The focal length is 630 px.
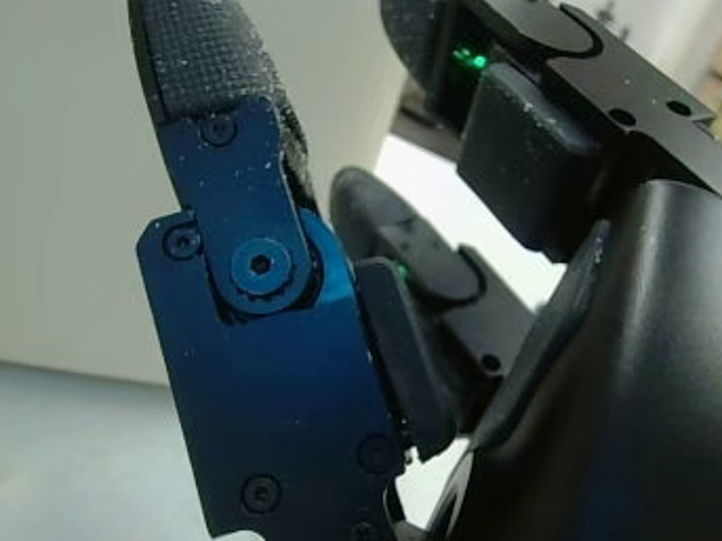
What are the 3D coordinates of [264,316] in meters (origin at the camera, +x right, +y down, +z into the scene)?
(-0.011, 0.005, 0.072)

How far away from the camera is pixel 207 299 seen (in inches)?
2.89

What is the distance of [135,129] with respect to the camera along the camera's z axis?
0.683 ft

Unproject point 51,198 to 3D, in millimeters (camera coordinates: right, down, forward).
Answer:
(-95, -21, 216)

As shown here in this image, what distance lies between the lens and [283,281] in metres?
0.072

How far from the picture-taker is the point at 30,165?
21.1 centimetres

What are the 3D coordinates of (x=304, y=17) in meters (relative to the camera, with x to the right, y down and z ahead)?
(-0.016, -0.073, 0.198)

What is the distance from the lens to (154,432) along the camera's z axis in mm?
243

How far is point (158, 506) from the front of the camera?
0.216m

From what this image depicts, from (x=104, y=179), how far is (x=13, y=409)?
87 mm

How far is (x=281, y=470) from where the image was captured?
0.070 meters

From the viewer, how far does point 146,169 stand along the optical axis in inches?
8.44

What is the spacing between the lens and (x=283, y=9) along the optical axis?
0.196 metres

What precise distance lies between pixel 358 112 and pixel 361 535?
16.5cm

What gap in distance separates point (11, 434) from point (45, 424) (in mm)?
10
